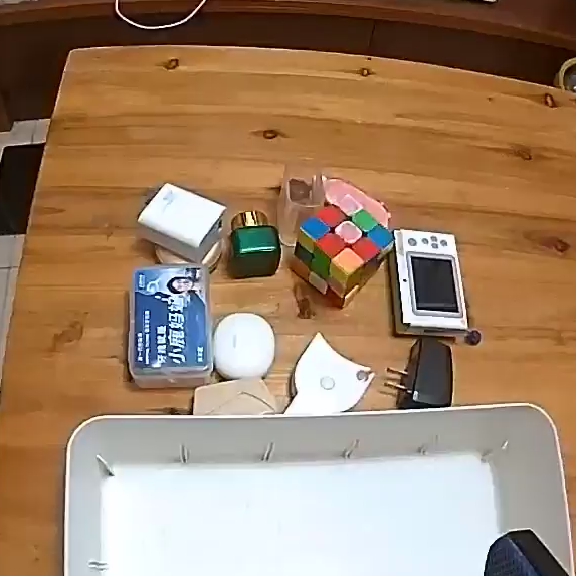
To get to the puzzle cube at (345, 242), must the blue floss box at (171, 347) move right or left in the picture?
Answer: Right.
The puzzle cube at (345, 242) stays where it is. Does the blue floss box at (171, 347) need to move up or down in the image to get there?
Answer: Up.
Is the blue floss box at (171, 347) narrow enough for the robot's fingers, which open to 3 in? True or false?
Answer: True.
